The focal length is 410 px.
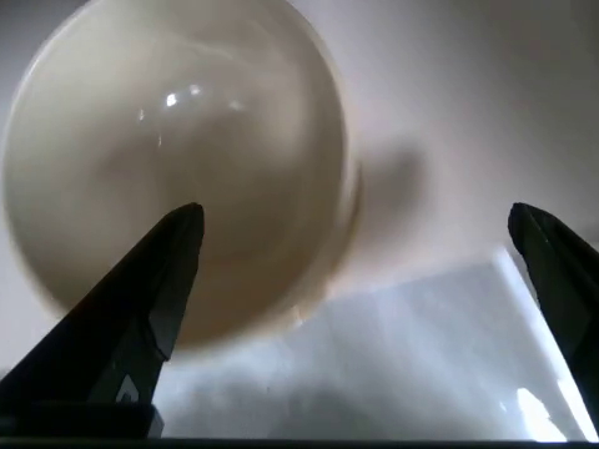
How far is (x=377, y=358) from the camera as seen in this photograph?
0.587m

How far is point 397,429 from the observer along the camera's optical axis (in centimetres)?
57.7

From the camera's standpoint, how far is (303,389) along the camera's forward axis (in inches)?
24.24

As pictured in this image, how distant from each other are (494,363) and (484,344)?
1.09 inches

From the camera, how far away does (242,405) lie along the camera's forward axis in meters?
0.641

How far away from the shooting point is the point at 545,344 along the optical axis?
0.519 metres

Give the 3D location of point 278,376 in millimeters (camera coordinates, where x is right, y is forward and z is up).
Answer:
(-30, 625, -230)

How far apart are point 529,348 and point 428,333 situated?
133 mm

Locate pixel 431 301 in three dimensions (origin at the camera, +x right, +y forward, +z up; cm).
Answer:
(18.8, 56.9, -10.9)

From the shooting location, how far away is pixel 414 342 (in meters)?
0.572

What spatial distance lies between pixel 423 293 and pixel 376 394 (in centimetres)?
16.3

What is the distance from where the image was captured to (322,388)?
0.608 metres

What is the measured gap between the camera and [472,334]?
0.550 m

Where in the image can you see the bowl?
(169, 162)
